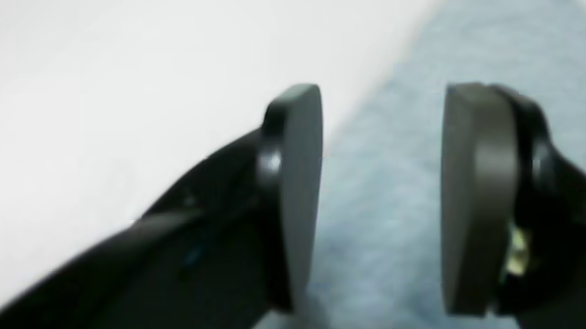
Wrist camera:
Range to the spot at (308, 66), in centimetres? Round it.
23
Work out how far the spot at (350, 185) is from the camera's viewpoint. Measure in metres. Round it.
0.23
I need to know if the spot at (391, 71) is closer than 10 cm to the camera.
No.
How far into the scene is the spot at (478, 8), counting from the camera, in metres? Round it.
0.25
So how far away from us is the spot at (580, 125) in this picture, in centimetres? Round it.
25
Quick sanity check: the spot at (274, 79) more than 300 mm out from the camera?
No.
